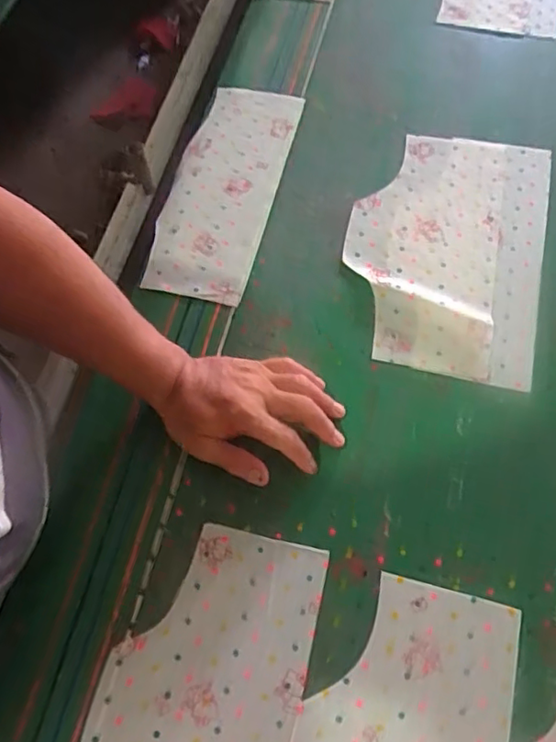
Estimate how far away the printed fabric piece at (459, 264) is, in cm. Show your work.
Opposite edges: (455, 137), (455, 378)
True span ≈ 27.0 cm
Span in the image = 378 − 137 = 241 px
Focal length ≈ 590 px
Depth = focal length × true span ÷ span in the image = 590 × 27.0 ÷ 241 = 66.1 cm
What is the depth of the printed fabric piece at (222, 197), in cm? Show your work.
Opposite edges: (254, 90), (189, 298)
True span ≈ 26.5 cm
Span in the image = √((254 − 189)² + (298 − 90)²) = 218 px
Depth = focal length × true span ÷ span in the image = 590 × 26.5 ÷ 218 = 71.7 cm
